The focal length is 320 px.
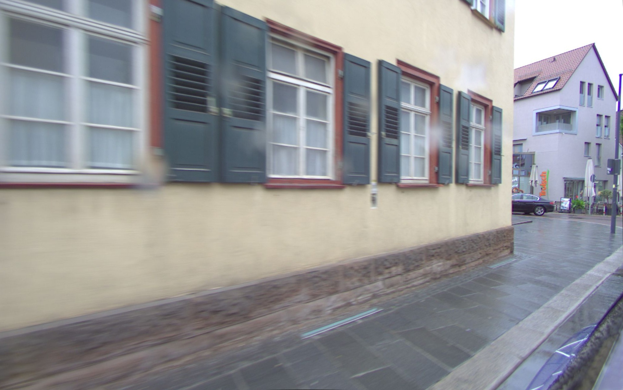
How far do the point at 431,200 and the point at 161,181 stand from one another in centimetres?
399

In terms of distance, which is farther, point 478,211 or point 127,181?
point 478,211

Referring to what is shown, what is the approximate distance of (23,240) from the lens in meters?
2.01

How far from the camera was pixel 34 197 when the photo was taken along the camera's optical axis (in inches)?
81.0

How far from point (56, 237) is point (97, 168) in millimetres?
527

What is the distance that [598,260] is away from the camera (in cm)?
681

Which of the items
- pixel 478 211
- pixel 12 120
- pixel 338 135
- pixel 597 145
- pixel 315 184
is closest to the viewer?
pixel 12 120

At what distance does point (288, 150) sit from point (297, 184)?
1.31 ft

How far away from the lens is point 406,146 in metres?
4.88

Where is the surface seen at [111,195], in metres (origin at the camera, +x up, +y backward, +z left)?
(-0.03, -2.34, 1.42)

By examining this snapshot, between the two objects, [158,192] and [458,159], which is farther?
[458,159]

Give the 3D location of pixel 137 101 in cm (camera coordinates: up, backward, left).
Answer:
(68, -252, 133)

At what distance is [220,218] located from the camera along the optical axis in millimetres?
2838

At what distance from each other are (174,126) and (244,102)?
676mm

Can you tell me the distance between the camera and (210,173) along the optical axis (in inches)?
107

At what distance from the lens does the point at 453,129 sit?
211 inches

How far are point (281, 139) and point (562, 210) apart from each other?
3033 cm

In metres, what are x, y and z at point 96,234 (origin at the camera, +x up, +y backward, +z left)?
(-0.29, -2.24, 1.47)

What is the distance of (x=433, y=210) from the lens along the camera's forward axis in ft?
16.7

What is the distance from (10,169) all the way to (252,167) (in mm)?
1680

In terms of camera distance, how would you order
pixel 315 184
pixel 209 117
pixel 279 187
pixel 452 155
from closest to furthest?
1. pixel 209 117
2. pixel 279 187
3. pixel 315 184
4. pixel 452 155

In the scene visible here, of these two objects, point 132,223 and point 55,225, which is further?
point 132,223

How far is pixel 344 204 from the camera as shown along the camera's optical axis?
384 cm
